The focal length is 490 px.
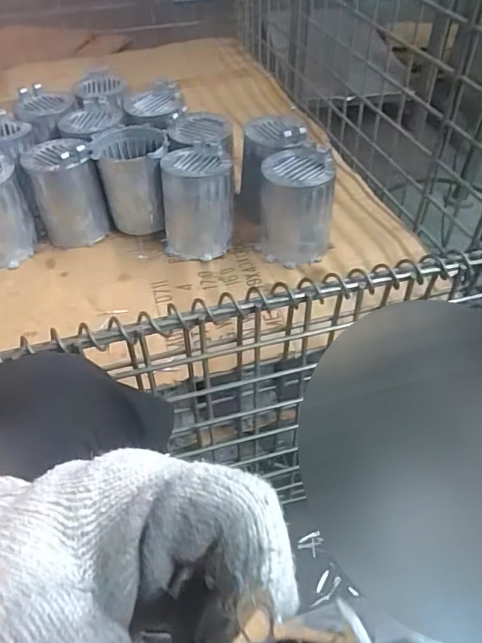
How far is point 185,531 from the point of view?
146 millimetres

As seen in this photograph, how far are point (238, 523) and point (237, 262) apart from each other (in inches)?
19.29

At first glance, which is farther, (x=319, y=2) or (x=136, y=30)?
(x=136, y=30)

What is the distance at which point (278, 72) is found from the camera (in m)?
0.943

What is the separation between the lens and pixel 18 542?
0.510 ft

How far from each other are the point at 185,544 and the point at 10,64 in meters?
1.258

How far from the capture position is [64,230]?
64.2 cm

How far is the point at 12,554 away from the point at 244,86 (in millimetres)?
948

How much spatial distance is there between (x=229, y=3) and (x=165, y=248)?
820 mm

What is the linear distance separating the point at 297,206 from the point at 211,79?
62.2 cm

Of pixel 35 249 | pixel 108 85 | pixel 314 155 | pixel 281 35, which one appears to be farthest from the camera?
pixel 281 35

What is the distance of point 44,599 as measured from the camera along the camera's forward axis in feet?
0.463

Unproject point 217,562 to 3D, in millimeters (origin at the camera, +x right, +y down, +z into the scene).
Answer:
(-7, 70, 144)

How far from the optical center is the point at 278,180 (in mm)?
537

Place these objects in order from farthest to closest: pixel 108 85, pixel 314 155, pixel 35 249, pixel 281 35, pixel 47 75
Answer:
pixel 47 75 > pixel 281 35 > pixel 108 85 > pixel 35 249 > pixel 314 155

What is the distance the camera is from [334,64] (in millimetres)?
743

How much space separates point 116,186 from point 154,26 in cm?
76.0

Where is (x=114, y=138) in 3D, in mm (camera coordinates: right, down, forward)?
(-164, -237, 621)

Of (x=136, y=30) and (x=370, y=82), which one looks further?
(x=136, y=30)

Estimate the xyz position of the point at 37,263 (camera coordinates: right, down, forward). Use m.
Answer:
(-0.264, -0.075, 0.624)

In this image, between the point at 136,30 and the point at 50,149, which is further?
the point at 136,30

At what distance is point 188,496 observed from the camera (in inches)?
5.84

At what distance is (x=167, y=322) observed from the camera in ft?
1.332
